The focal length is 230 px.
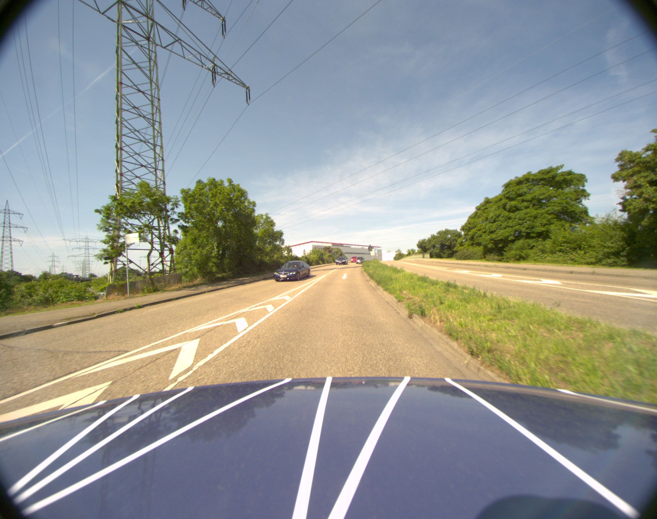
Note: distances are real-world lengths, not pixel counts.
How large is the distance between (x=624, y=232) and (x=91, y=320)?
27148mm

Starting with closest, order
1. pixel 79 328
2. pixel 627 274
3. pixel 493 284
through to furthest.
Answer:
pixel 79 328 < pixel 493 284 < pixel 627 274

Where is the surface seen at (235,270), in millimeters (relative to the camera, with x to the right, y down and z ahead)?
(-8306, 752, 20420)

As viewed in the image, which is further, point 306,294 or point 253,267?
point 253,267

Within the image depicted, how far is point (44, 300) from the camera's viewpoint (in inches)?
667

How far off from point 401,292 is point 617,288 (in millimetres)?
7772

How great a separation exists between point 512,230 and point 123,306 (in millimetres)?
32692

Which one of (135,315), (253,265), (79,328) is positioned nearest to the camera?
(79,328)

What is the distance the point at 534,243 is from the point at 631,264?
968 cm

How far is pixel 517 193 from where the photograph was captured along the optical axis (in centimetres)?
2579

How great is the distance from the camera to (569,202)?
73.5 feet

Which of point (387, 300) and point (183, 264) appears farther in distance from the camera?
point (183, 264)

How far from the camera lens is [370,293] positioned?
1026 centimetres

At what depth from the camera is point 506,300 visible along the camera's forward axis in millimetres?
6869

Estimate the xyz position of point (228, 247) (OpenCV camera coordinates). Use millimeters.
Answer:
(-8986, -1283, 20526)

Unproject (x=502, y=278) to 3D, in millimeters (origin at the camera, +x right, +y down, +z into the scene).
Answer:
(8944, 841, 11955)

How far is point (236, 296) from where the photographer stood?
37.5ft

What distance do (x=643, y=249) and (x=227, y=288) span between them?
81.8 ft

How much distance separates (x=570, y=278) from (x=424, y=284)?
26.3 ft

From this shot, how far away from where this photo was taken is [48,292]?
58.3ft

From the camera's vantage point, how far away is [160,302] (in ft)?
33.8

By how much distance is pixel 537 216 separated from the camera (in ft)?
77.5
